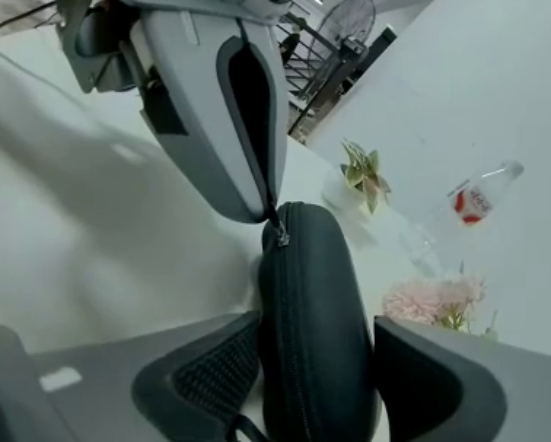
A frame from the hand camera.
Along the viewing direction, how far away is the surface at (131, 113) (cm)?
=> 19.2
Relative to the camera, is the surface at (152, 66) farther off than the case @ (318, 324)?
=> no
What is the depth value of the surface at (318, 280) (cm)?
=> 11.1
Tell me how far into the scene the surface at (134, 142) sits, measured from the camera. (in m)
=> 0.174
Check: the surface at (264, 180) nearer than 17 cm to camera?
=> yes
